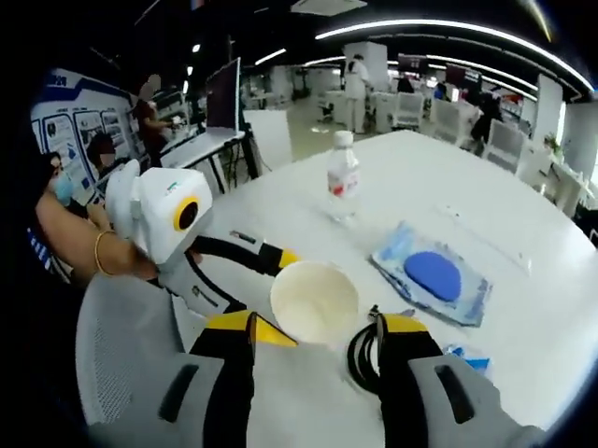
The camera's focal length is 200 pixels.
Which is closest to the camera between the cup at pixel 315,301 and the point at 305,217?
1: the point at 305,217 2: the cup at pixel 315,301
2: the cup at pixel 315,301
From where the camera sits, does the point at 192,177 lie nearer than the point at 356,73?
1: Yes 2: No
1: Yes
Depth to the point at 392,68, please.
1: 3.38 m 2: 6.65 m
1: 3.38 m
